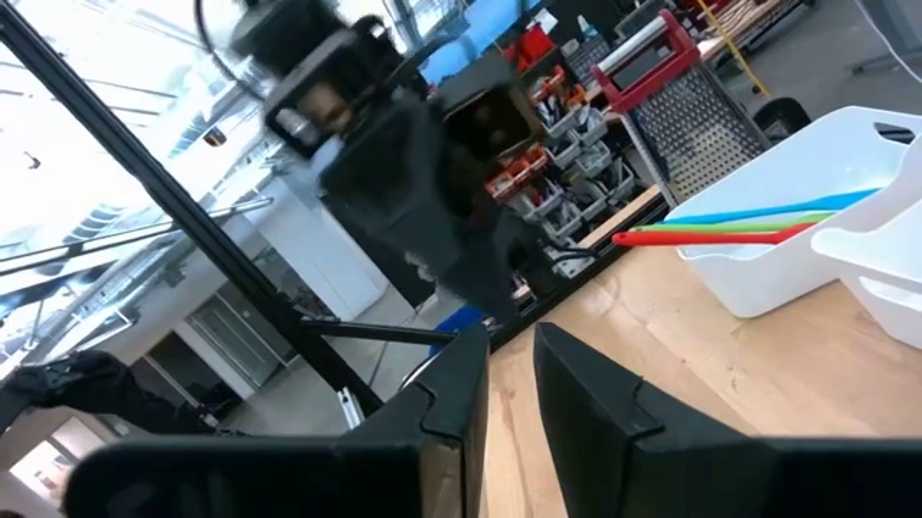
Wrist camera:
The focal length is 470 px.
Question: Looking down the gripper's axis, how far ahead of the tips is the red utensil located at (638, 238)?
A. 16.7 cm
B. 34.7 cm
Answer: B

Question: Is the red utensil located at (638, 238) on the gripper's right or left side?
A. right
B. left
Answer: A

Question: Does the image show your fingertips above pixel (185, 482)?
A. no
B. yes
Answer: B

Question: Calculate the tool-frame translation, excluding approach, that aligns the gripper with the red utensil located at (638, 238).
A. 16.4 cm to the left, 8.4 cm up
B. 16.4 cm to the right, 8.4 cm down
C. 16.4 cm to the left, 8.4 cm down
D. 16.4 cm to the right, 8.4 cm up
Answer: B

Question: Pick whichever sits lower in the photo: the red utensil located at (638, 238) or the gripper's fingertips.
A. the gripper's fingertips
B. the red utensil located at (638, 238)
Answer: A

